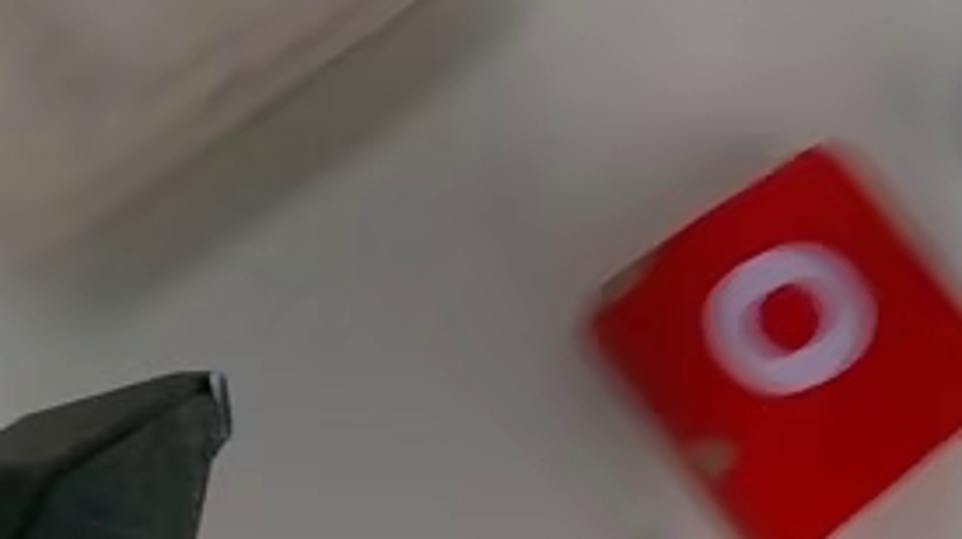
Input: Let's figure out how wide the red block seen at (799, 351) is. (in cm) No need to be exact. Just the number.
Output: 3
